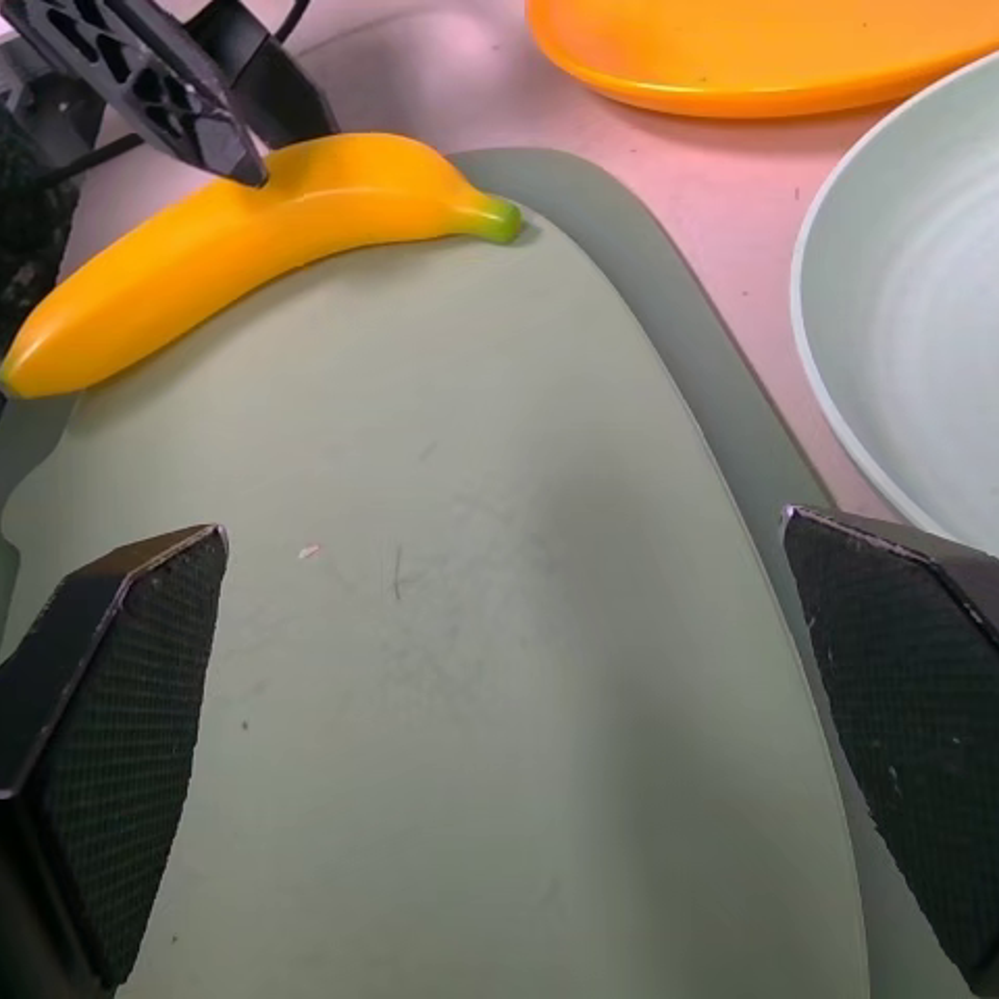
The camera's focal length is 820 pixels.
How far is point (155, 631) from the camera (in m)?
0.078
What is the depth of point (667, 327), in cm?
20.8
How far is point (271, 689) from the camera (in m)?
0.180
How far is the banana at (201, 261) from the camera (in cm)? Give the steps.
True size ≈ 13.7 cm
Endpoints: (23, 323), (458, 173)
Apparent size = sqrt((458 - 23)^2 + (323 - 173)^2) = 460 px
Distance = focal length * true size / apparent size = 820 * 13.7 / 460 = 24.4 cm
